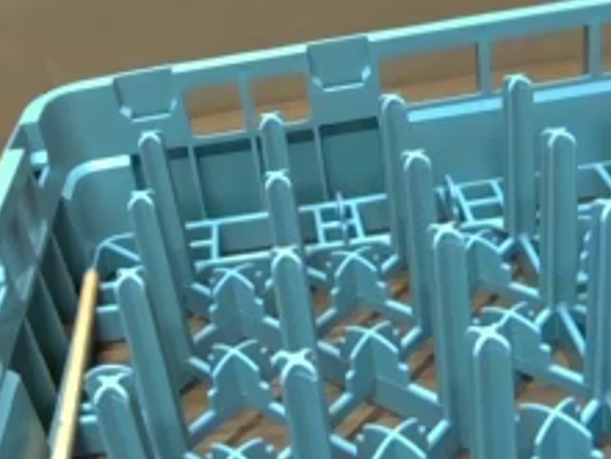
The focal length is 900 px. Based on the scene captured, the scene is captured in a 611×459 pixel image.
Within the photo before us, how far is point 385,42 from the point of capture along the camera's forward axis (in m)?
0.426

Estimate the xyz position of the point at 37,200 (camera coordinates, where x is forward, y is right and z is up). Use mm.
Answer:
(394, -121, 13)

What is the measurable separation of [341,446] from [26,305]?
13.1cm

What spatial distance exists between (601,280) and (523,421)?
55 mm

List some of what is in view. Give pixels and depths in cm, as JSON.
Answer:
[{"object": "thin wooden stick", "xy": [64, 454], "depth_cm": 32.4}]

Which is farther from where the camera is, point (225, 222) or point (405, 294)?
point (225, 222)

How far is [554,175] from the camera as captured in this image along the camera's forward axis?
1.229 ft

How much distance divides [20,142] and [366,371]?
0.593 ft

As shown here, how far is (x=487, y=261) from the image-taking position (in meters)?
0.417

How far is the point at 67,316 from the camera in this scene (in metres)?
0.404

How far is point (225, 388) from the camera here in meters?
0.349

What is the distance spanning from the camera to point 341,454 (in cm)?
33.5

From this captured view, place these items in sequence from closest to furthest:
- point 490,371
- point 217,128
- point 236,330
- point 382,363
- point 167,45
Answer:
point 490,371 → point 382,363 → point 236,330 → point 217,128 → point 167,45

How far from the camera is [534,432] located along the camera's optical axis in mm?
320

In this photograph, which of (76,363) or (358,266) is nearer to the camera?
(76,363)

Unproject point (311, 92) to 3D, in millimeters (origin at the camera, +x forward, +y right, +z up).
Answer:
(436, 2, 67)

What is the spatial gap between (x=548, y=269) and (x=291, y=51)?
15.2 cm

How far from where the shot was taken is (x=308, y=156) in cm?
45.3
